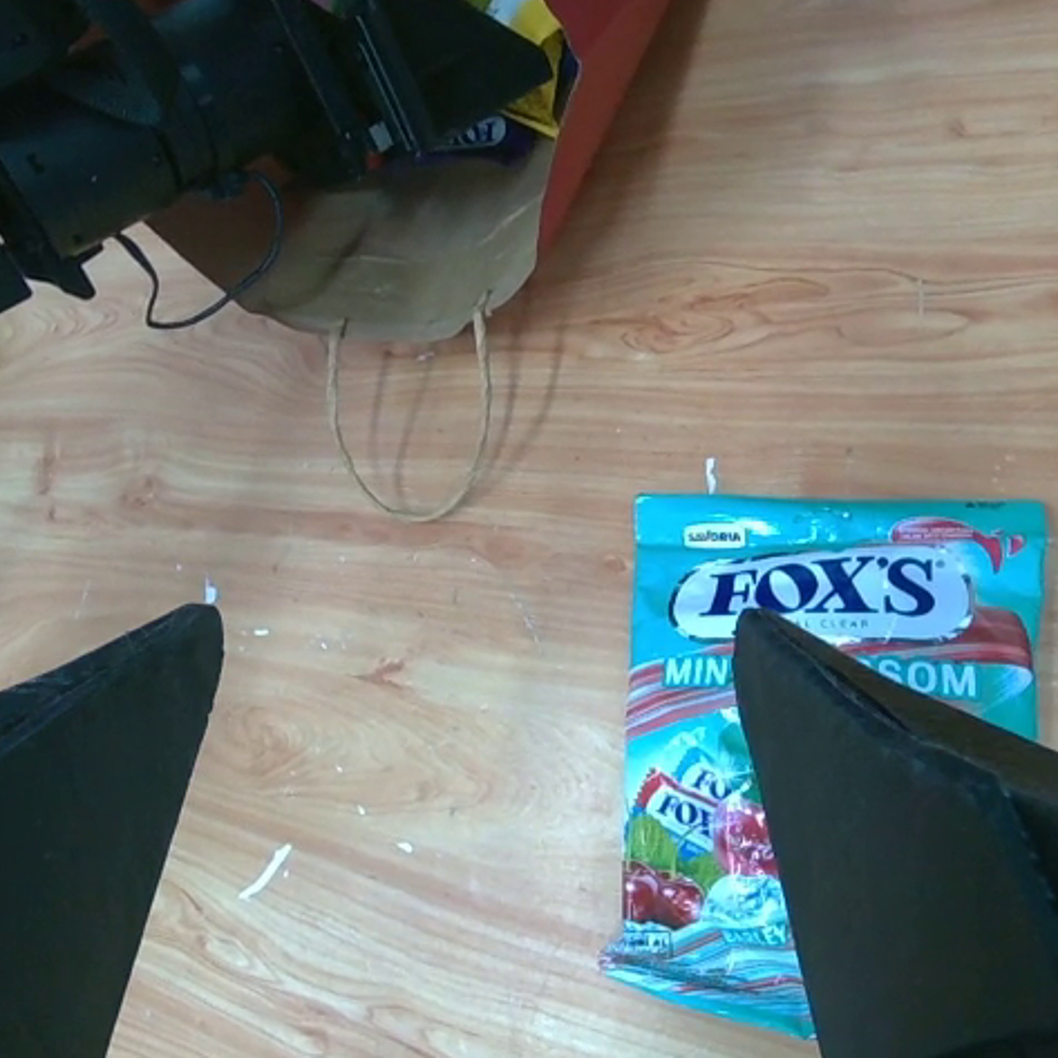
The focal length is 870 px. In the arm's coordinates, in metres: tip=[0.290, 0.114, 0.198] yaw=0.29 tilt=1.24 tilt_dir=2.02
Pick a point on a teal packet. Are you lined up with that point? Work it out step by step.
Teal packet: pixel (927, 589)
Where the gripper would land if it went straight down: (700, 721)
Gap right in the image ≈ 0.074 m
Gap up in the image ≈ 0.036 m
Image right, in the arm's axes = (cos(yaw), sin(yaw)) = (cos(0.29), sin(0.29)) = (0.958, 0.286)
Image up, in the arm's axes = (-sin(yaw), cos(yaw)) = (-0.286, 0.958)
Move = gap right * image right + gap up * image up = 0.074 * (0.958, 0.286) + 0.036 * (-0.286, 0.958) = (0.061, 0.056) m
Target = tip + move = (0.290, 0.114) + (0.061, 0.056) = (0.351, 0.170) m
Distance to move = sqrt(0.061^2 + 0.056^2) = 0.083 m
Lined up (within 0.02 m)? 0.083 >= 0.02, so no
